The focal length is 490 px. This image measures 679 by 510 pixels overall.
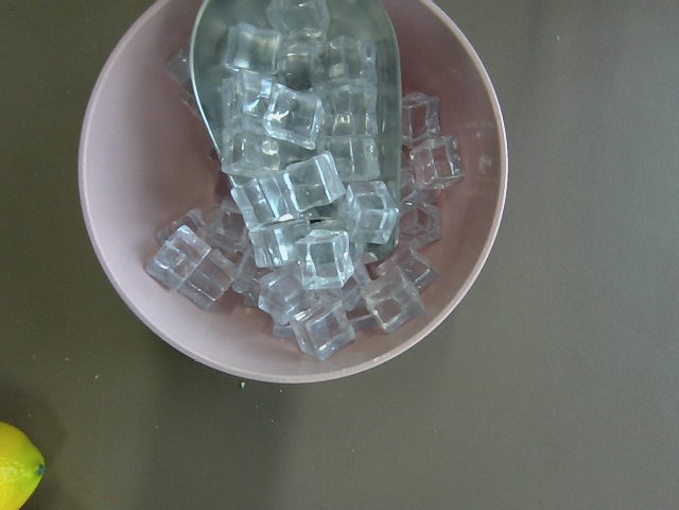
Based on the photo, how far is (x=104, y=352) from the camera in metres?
0.33

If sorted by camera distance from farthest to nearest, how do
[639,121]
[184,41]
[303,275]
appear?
[639,121]
[184,41]
[303,275]

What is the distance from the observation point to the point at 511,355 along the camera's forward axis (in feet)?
1.05

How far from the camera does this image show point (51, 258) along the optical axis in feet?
1.09

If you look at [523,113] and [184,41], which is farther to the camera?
[523,113]

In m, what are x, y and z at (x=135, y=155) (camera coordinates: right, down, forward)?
(-0.110, -0.052, 0.263)

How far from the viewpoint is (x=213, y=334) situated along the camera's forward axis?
0.26m

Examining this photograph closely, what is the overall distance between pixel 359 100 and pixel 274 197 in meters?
0.06

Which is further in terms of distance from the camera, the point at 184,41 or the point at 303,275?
the point at 184,41

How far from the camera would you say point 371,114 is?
0.24 metres

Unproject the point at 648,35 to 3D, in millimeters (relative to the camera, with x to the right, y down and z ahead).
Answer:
(200, -142, 317)

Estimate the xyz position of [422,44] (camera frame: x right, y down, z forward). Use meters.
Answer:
(0.042, -0.107, 0.250)

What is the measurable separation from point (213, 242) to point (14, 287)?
6.55 inches

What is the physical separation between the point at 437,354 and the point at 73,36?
0.33 metres

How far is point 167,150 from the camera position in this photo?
28.5 centimetres

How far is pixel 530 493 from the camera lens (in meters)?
0.32

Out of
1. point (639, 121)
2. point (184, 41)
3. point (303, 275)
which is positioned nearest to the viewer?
point (303, 275)

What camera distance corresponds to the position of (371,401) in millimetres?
325

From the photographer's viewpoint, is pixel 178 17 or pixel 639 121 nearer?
pixel 178 17

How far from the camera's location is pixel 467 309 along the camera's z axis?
0.32 m

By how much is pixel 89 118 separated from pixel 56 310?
163 mm

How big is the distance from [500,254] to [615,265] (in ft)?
0.24

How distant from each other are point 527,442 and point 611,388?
0.07 m
